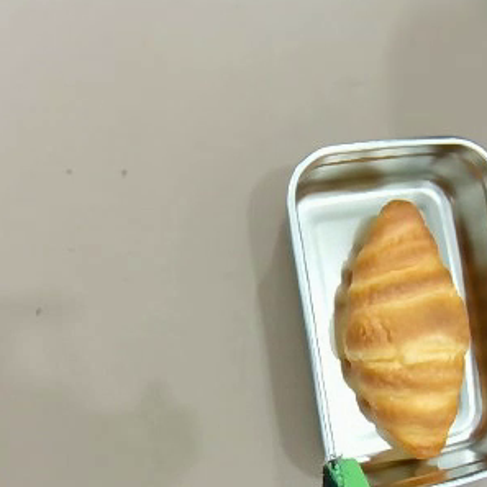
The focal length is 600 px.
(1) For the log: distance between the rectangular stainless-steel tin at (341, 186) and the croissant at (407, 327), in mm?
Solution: About 97 mm.
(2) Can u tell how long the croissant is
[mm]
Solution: About 124 mm.
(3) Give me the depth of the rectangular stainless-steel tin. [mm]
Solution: About 338 mm.
